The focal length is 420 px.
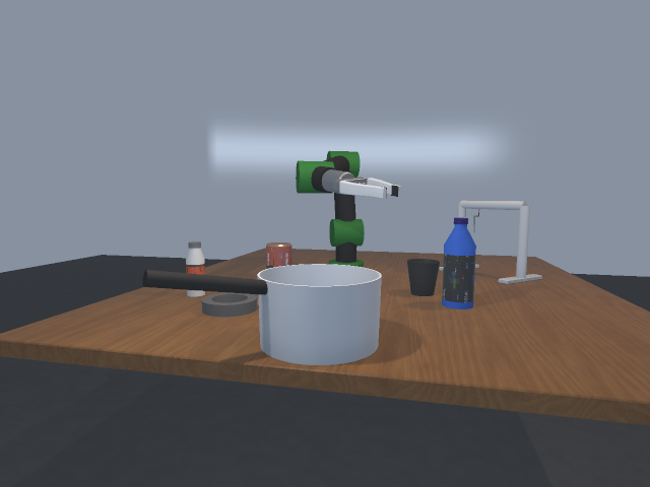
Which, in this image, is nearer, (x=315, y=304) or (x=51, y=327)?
(x=315, y=304)

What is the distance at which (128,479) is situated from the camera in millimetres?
1295

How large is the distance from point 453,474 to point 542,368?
0.939 metres

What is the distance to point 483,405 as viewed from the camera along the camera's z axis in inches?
20.89

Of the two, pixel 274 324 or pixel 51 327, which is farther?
pixel 51 327

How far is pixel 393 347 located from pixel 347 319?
12.1 cm

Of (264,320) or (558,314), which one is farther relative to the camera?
(558,314)

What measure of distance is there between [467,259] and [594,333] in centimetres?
26.1

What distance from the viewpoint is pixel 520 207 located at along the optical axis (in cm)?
118.8

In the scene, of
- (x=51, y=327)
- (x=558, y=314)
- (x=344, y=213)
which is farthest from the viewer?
(x=344, y=213)

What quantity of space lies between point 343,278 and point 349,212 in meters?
0.577

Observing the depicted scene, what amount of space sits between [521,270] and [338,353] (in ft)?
2.685

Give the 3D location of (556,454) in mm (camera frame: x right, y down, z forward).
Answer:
(800, 730, 1438)

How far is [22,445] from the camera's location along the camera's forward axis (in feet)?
4.810

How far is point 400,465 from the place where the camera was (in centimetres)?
137.2

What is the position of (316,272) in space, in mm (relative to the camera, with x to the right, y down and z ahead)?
(-16, 54, 773)

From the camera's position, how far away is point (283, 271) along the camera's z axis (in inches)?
29.41

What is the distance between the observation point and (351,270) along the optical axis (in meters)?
0.753

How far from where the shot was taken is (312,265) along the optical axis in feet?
2.527

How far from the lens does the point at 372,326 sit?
0.627m

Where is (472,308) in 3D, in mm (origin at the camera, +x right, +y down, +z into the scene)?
(321, 142, 901)

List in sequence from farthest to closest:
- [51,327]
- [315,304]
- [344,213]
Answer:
[344,213] > [51,327] > [315,304]

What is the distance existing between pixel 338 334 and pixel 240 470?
3.309 feet
